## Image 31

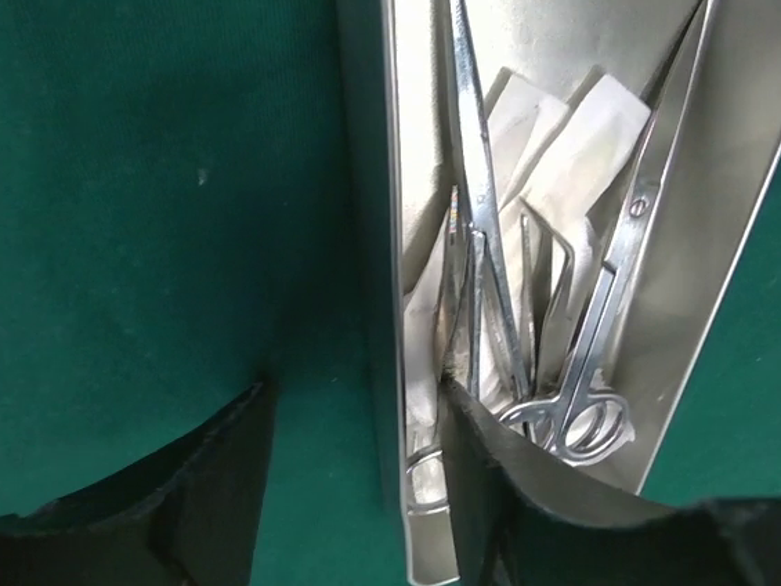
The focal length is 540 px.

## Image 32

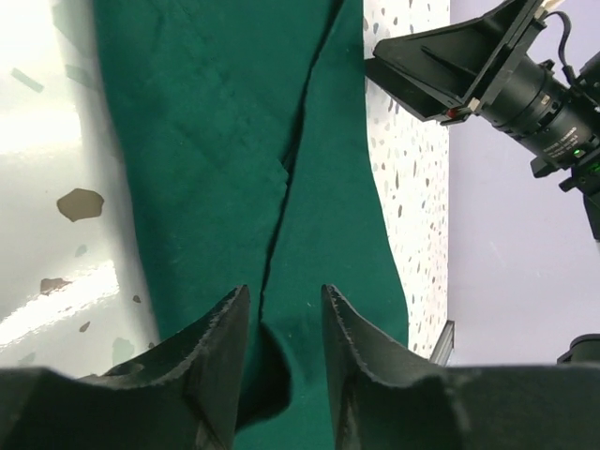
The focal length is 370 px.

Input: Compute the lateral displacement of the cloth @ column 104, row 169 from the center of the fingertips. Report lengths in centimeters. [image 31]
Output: 4.5 centimetres left
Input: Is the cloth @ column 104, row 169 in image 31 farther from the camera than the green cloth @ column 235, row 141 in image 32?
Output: nope
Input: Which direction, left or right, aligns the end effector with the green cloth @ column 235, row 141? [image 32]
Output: left
